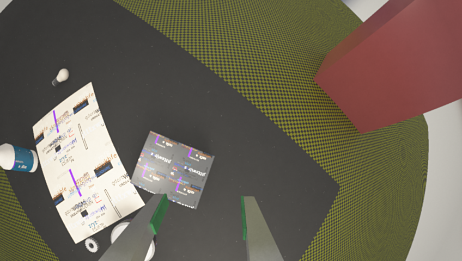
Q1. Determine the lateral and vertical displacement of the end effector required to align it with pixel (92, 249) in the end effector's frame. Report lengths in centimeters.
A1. 25.8 to the left; 21.6 down

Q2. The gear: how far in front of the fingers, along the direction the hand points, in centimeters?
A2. 5.3

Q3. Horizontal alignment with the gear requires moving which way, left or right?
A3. left

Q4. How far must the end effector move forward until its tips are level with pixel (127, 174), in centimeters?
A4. 15.7

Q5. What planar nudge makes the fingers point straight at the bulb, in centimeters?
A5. 37.9 to the left; 11.6 up

